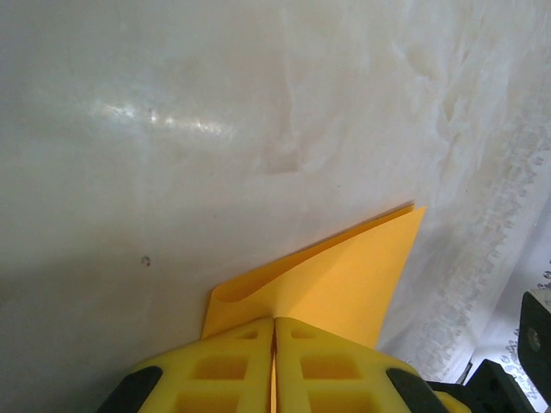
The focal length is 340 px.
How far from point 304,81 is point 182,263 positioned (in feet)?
0.144

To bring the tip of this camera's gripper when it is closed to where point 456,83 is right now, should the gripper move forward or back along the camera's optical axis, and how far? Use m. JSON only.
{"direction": "forward", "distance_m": 0.028}

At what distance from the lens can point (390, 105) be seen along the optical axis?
0.095m

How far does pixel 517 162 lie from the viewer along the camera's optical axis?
0.250 m

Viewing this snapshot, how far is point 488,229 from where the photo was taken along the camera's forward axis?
0.868 ft

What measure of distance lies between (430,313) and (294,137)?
0.686 feet

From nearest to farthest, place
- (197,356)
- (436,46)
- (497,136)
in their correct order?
(197,356) < (436,46) < (497,136)

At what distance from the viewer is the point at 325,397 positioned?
59 millimetres

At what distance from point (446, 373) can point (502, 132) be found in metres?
0.366

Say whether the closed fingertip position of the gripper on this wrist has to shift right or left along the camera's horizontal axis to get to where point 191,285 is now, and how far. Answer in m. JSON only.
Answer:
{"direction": "left", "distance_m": 0.017}

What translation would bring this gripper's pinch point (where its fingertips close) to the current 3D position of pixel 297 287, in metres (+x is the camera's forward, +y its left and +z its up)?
(0.003, -0.007, 0.012)

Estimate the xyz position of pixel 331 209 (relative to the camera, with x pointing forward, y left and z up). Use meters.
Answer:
(0.094, -0.017, 0.000)

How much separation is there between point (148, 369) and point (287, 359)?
0.027m

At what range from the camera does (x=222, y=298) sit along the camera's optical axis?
0.247ft

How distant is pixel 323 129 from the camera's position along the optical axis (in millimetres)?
79

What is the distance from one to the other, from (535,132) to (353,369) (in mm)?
281

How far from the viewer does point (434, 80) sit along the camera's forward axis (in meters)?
0.108

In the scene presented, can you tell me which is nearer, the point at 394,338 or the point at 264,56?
the point at 264,56

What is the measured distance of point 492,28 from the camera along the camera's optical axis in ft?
0.412

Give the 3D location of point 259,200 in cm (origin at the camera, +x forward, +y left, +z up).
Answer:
(7.3, 0.2, 0.2)

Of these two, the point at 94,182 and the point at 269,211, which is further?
the point at 269,211

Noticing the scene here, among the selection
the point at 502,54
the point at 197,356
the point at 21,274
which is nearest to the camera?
the point at 21,274

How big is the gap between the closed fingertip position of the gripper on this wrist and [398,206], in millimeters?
66

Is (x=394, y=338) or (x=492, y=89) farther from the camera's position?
(x=394, y=338)

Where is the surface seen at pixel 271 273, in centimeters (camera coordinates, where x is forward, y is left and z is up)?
(8.5, 0.0, -1.6)

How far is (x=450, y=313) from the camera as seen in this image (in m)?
0.285
